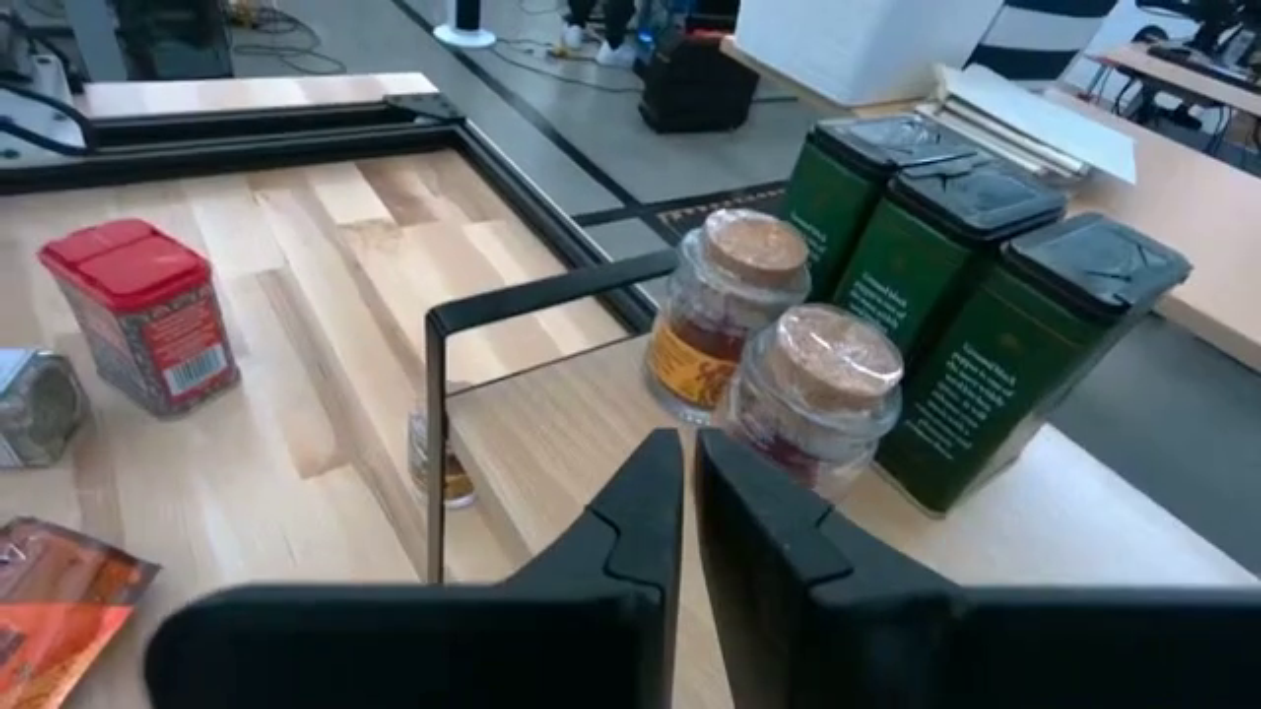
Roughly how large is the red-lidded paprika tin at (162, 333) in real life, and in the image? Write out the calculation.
Actual size ≈ 9.8 cm
Edges: (106, 225), (198, 403)
Size in the image = sqrt((198 - 106)^2 + (403 - 225)^2) = 200 px
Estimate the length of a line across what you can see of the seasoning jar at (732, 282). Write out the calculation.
Actual size ≈ 6.5 cm
Edges: (651, 388), (780, 221)
Size in the image = sqrt((780 - 651)^2 + (388 - 221)^2) = 211 px
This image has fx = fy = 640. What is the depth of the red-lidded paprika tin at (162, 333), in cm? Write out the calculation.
Distance = focal length * actual size / size in the image = 640 * 9.8 / 200 = 31.4 cm
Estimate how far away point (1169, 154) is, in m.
1.151
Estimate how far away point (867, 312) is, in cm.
18.9
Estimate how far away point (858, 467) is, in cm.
16.1
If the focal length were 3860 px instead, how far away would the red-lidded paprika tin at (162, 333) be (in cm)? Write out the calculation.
Distance = focal length * actual size / size in the image = 3860 * 9.8 / 200 = 189.1 cm
